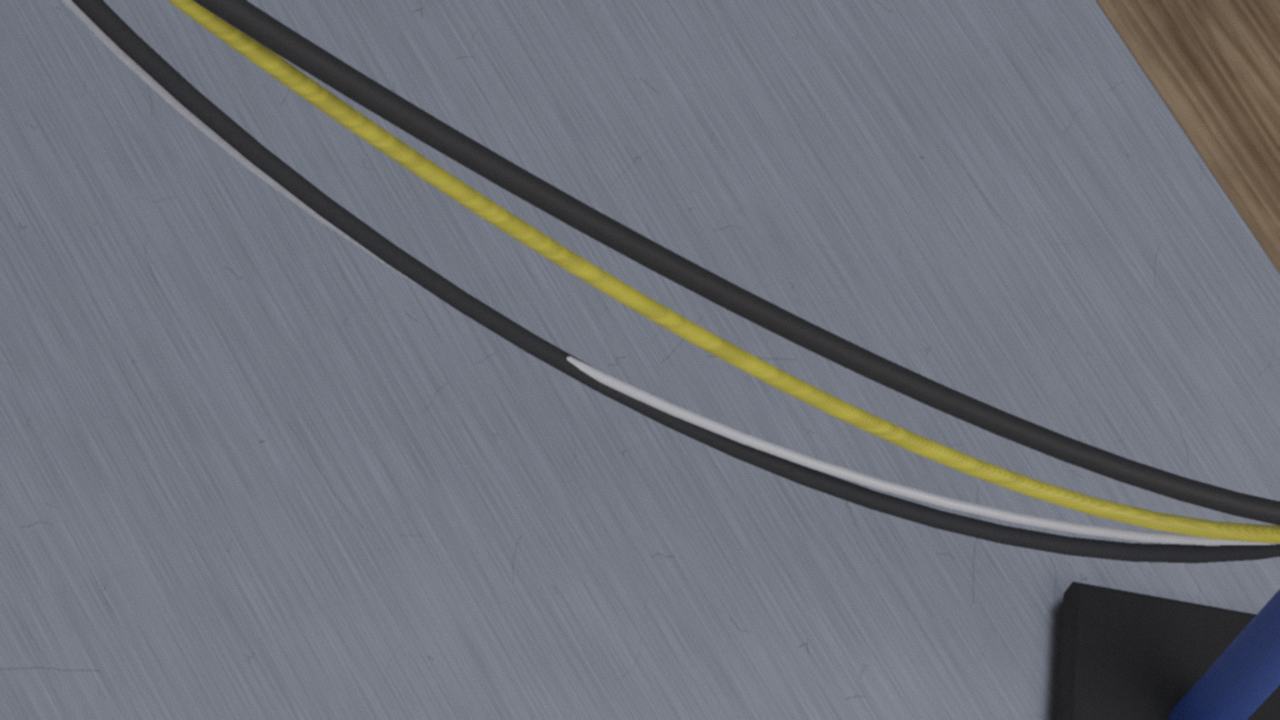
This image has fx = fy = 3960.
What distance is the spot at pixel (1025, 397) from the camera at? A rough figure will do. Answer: I'd say 1.4 m.
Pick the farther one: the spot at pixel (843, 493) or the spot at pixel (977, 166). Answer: The more distant is the spot at pixel (977, 166).
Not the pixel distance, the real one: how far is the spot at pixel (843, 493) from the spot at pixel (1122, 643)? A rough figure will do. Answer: It comes to 0.2 m.
